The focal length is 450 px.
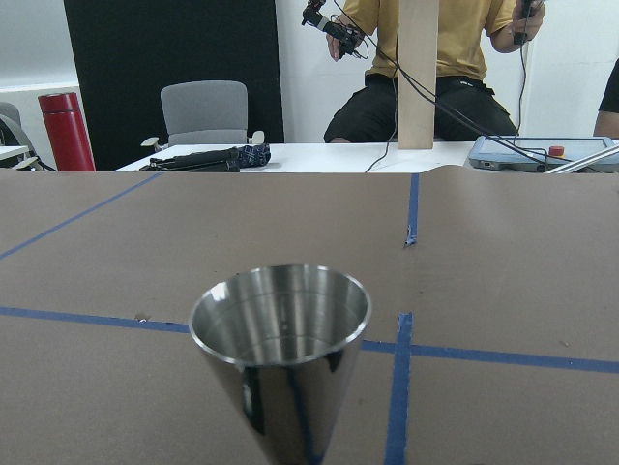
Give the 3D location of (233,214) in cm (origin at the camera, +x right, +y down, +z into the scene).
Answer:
(-9.0, -2.4, 53.2)

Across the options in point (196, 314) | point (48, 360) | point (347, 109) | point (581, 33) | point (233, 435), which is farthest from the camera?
point (581, 33)

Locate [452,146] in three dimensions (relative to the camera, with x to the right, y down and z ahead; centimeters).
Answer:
(38.5, -23.9, 122.0)

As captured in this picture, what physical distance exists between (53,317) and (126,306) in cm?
5.4

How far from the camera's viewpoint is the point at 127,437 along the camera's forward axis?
0.233 metres

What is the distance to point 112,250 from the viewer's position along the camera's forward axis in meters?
0.459

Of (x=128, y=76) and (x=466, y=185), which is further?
(x=128, y=76)

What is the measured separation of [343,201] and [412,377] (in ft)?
1.037

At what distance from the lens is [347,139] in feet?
4.531

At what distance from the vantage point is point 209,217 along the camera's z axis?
527 mm

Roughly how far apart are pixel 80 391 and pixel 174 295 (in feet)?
0.364

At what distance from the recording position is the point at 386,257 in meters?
0.404

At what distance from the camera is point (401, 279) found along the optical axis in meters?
0.365

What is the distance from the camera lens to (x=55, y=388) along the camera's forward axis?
270 mm

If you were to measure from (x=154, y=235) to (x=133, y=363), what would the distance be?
223 millimetres

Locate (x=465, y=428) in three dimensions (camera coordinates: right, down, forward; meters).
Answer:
(0.078, 0.097, 0.224)

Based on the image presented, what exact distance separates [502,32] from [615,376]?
4.815 ft

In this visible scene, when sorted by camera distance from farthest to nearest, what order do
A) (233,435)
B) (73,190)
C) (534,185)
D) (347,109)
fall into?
(347,109), (73,190), (534,185), (233,435)

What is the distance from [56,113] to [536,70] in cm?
220.1

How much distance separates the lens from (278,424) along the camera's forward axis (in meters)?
0.120

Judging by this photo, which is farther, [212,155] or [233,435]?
[212,155]

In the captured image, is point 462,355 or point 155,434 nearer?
point 155,434

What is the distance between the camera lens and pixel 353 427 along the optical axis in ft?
0.752
